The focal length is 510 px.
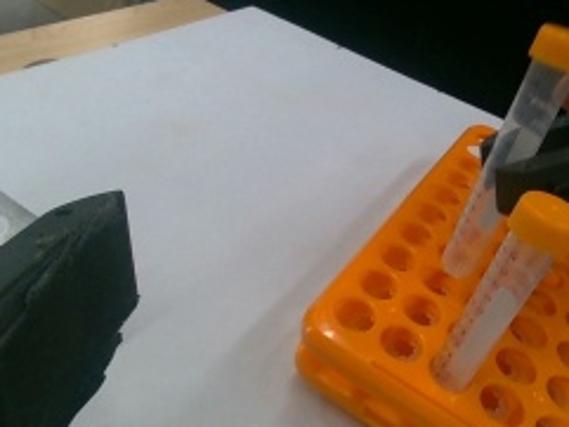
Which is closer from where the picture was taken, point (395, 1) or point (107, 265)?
point (107, 265)

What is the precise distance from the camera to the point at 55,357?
0.072 m

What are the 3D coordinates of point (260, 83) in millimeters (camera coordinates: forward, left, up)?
(463, 20, 117)

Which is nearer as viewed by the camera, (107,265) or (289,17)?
(107,265)

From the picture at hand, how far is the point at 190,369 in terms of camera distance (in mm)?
244

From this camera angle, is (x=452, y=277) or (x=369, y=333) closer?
(x=369, y=333)

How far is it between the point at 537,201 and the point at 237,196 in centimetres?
21.6

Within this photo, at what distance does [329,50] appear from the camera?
0.539m

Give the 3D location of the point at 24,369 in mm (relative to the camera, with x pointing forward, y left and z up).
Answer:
(67, 32, -19)

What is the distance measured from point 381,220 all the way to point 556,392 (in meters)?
0.159

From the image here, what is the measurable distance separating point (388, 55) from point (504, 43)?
0.285 meters

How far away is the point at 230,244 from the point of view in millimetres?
308

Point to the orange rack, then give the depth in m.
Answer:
[442,352], 0.197 m

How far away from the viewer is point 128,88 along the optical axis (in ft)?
1.385

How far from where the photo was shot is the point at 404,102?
1.564ft

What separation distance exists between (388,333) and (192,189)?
0.576 feet

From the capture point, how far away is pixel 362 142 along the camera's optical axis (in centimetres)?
41.4

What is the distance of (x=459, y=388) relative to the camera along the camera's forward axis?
0.195 m
